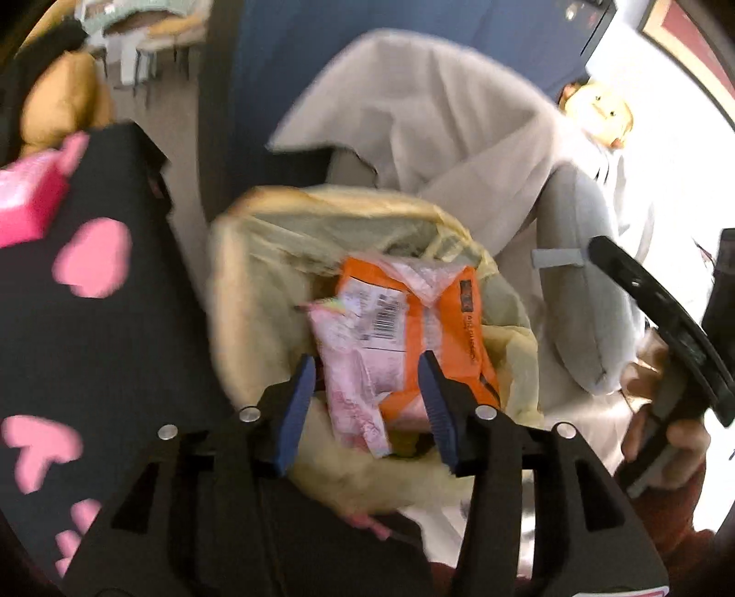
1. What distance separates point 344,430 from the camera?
approx. 168mm
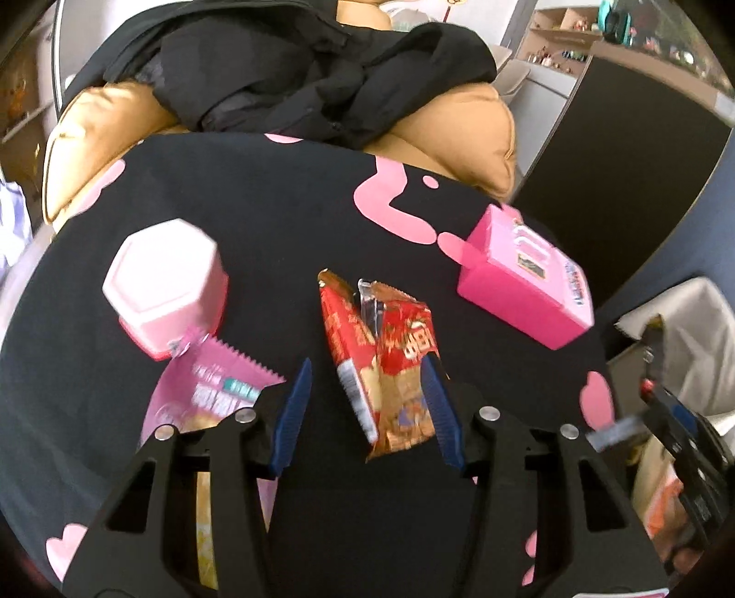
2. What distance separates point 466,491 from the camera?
approx. 118mm
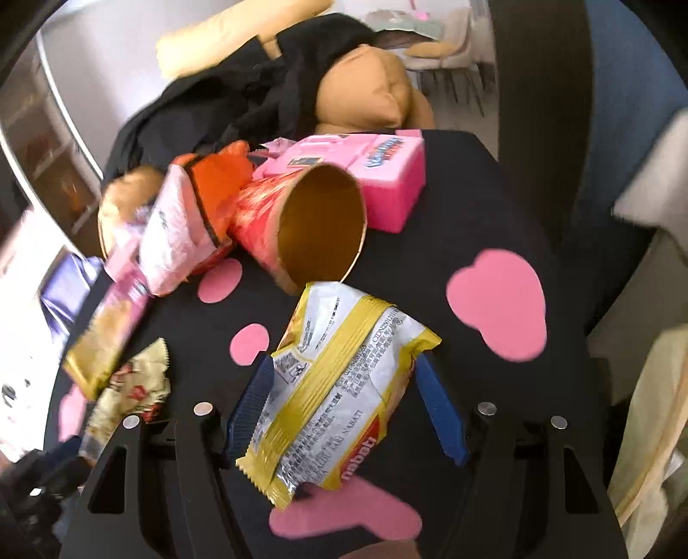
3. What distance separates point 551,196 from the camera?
approx. 303mm
